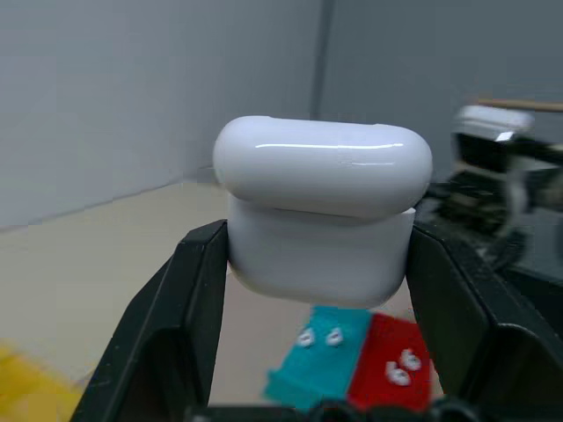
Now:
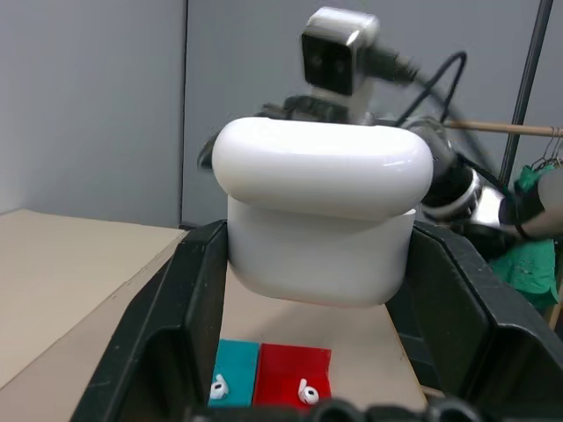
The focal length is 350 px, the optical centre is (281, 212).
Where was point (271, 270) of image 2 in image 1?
moved
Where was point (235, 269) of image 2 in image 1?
on the gripper
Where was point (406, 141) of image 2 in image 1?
on the gripper
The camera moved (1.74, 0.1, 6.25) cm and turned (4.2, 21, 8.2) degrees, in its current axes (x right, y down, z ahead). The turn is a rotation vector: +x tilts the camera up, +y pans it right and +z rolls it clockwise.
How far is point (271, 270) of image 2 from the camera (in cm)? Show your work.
Same point in image 1: it moved, so can't triangulate
Estimated depth ≈ 9.4 cm
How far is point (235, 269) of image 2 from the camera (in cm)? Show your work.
Same point in image 1: it moves with the camera, so can't triangulate
Estimated depth ≈ 9.8 cm
